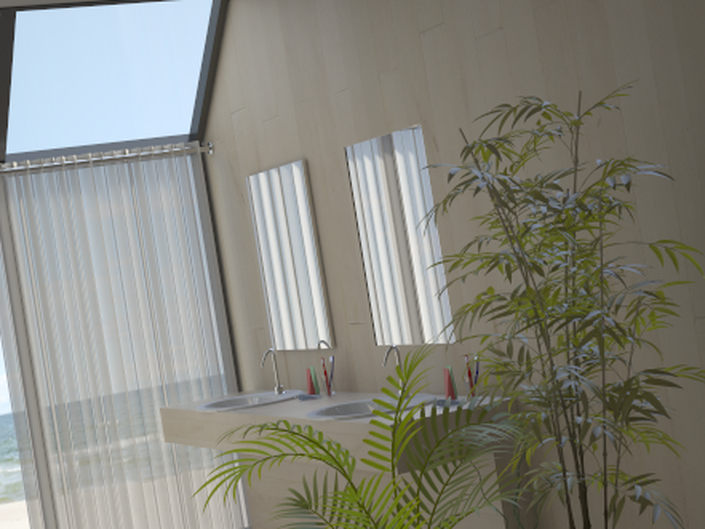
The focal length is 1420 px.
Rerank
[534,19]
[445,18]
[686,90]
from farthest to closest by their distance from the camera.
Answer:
[445,18]
[534,19]
[686,90]

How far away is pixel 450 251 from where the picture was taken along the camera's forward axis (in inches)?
215

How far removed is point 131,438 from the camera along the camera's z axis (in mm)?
7089

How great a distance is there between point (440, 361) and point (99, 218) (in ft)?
7.37

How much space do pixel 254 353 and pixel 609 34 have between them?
3320mm

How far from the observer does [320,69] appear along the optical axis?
6.20 metres

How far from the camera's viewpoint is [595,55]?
4536 mm

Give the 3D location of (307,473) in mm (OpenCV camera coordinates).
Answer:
(-211, 974, 6593)

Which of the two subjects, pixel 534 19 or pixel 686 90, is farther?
pixel 534 19

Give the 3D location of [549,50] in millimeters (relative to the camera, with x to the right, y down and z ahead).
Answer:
(649, -711, 4743)

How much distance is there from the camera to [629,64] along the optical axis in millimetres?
4405

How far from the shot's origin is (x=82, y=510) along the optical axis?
22.8 feet

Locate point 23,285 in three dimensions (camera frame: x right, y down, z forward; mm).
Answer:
(-1635, 103, 6938)

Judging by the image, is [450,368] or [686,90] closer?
[686,90]

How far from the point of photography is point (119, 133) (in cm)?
1722

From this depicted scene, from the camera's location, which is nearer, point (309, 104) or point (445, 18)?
point (445, 18)

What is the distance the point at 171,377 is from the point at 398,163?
211 cm

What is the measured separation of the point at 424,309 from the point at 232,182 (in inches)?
73.3

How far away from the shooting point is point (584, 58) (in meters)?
4.59

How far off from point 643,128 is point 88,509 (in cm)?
378

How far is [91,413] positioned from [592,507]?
299 cm

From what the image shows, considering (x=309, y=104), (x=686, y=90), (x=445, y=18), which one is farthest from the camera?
(x=309, y=104)

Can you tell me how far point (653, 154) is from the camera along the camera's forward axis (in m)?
4.37
